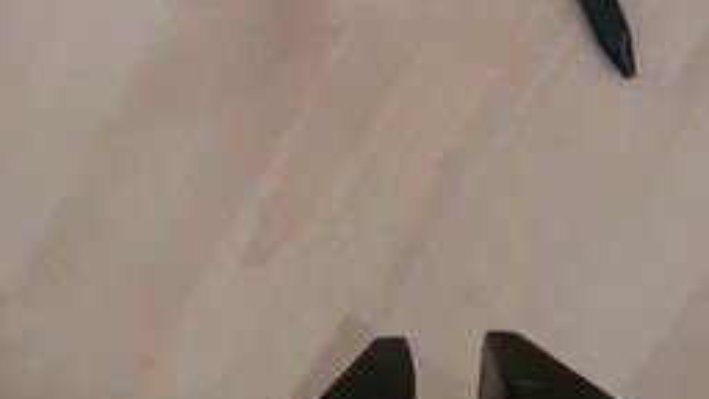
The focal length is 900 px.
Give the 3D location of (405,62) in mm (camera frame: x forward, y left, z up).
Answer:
(274, -15, 41)

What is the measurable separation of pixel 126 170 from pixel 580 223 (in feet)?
0.474

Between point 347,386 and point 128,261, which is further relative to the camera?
point 128,261

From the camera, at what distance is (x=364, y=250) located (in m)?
0.287

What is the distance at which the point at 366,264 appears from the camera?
288 millimetres

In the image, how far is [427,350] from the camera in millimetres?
296

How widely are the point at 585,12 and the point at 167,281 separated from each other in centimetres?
15.3

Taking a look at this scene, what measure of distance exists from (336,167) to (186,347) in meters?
0.077

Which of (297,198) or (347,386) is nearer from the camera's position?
(347,386)

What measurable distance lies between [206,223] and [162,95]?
0.042 meters

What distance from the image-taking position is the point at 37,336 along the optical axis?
0.937 feet

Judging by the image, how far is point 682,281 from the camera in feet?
0.973

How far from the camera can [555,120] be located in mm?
281

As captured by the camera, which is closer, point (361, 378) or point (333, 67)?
point (361, 378)

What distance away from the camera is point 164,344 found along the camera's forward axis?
28.9 centimetres

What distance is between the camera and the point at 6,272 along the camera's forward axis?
280 millimetres

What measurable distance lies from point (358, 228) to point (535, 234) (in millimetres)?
57

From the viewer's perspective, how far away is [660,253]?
11.58 inches

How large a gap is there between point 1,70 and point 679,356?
237 millimetres

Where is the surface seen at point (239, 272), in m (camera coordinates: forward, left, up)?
(0.285, 0.037, -0.024)

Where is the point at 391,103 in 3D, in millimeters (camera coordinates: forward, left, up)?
(277, -11, 29)
